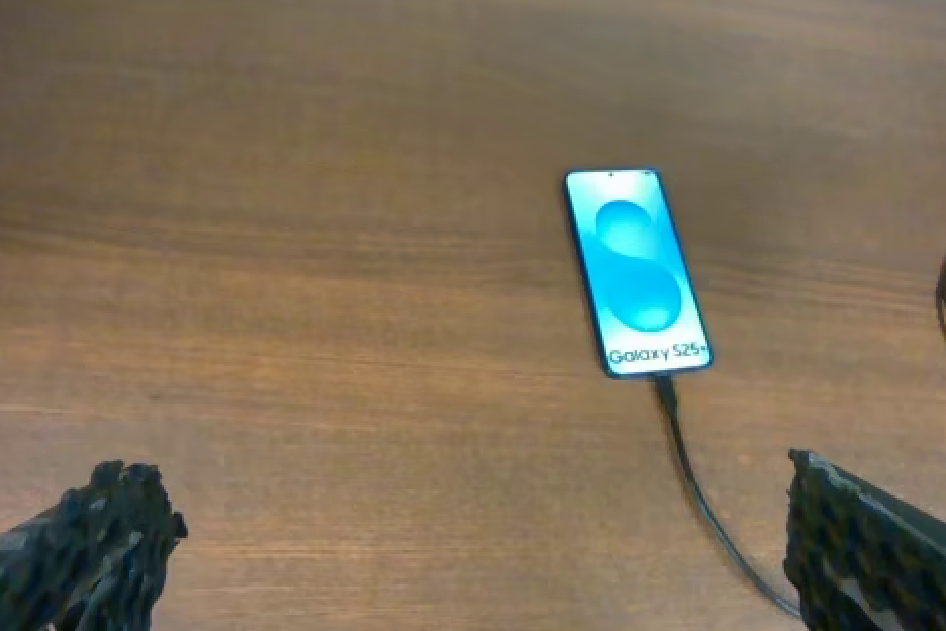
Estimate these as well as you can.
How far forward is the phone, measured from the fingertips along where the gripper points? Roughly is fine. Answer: 313 mm
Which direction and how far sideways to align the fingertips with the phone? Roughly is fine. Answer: right 109 mm
